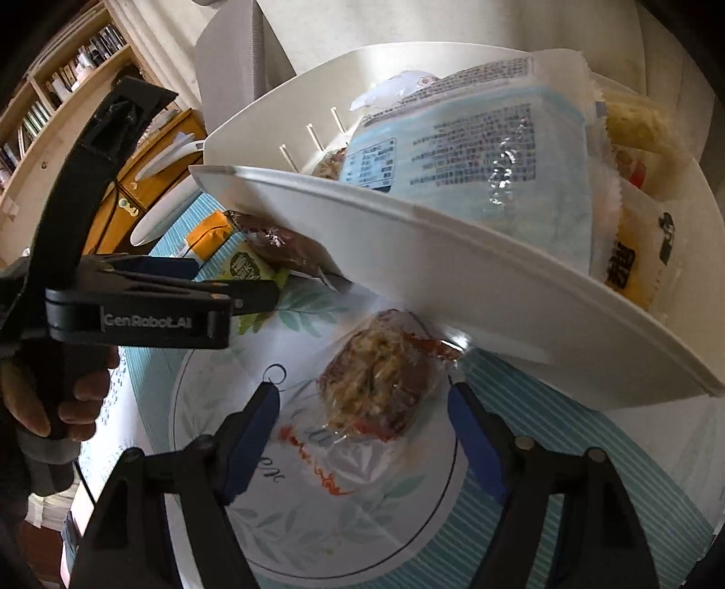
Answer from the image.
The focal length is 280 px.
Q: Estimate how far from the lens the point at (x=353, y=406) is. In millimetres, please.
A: 110 millimetres
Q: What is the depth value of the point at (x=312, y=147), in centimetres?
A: 23.9 centimetres
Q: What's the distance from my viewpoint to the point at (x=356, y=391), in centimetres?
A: 11.2 centimetres
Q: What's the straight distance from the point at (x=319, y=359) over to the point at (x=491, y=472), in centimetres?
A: 11.0 centimetres
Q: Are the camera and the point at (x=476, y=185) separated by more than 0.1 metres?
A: no
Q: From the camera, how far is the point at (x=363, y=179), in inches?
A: 5.1 inches
